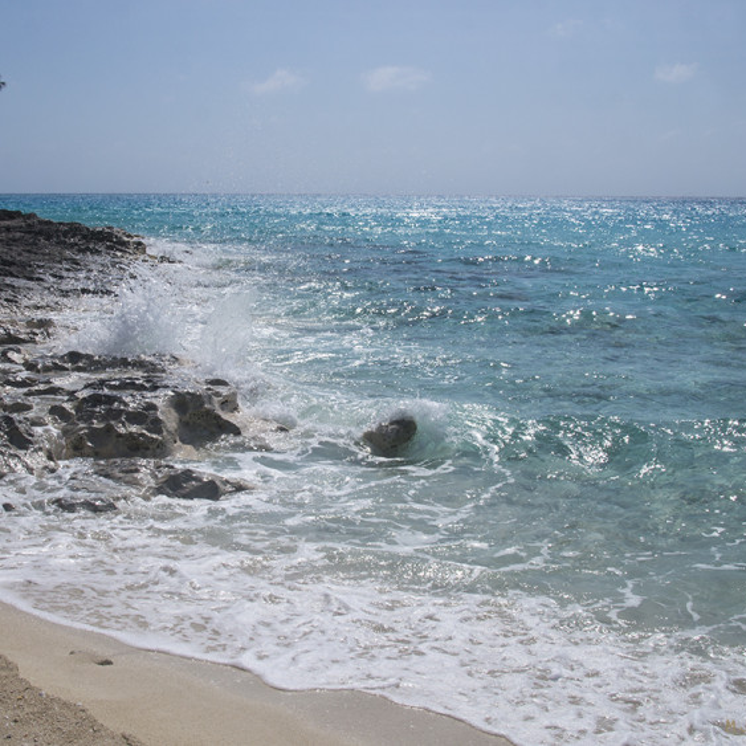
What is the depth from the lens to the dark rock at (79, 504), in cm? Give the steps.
Edge pixels: (52, 504), (116, 505)
Physical span across the view ≈ 35.4 cm
Span in the image = sqrt((116 - 52)^2 + (505 - 504)^2) = 64 px
Focal length ≈ 790 px
Distance from the camera = focal length * physical span / span in the image = 790 * 35.4 / 64 = 437.0 cm
